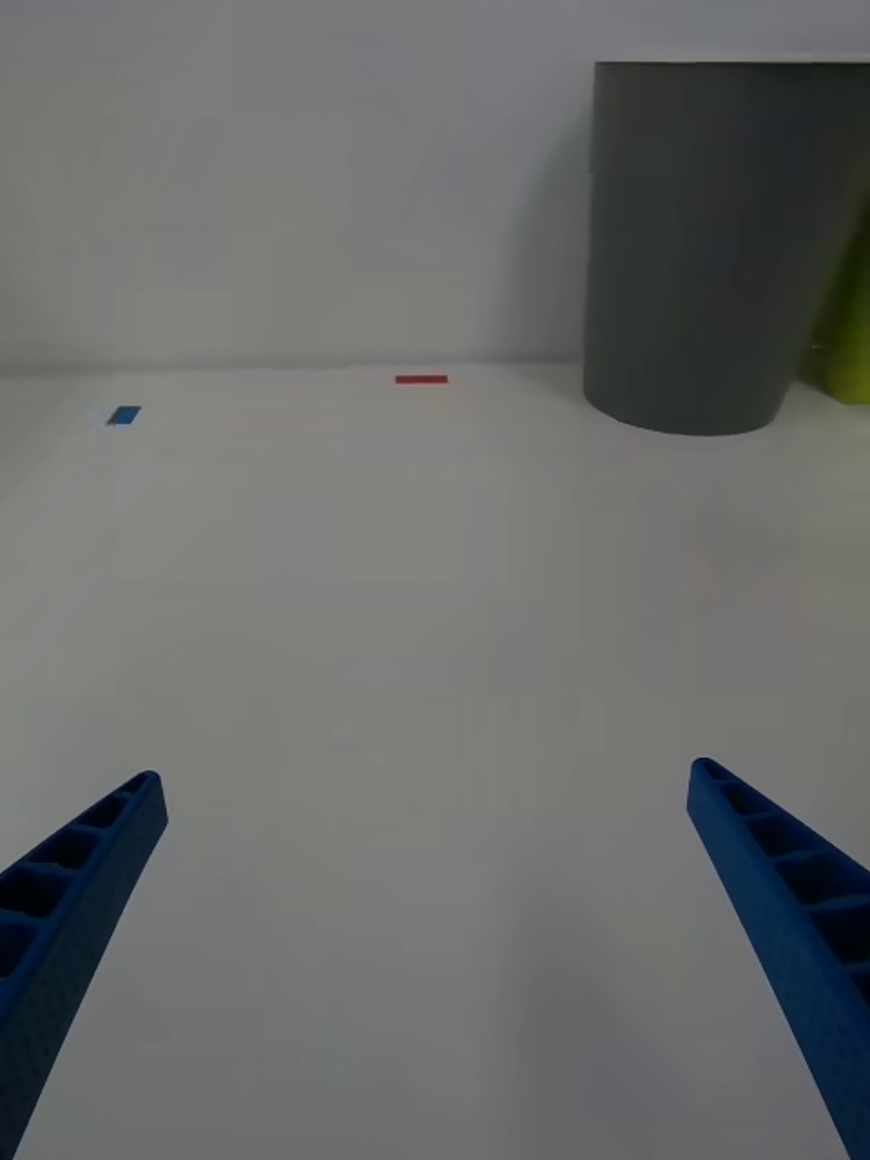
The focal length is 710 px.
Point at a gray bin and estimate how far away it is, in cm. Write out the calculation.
Location: (716, 247)
Edge pixels: (720, 433), (734, 61)
Size in pixels = sqrt((734 - 720)**2 + (433 - 61)**2) = 372 px
Actual size ~ 22.8 cm
Distance from the camera = focal length * actual size / size in pixels = 710 * 22.8 / 372 = 43.5 cm
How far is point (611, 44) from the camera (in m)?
0.524
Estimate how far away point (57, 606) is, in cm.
35.8
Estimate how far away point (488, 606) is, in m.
0.357
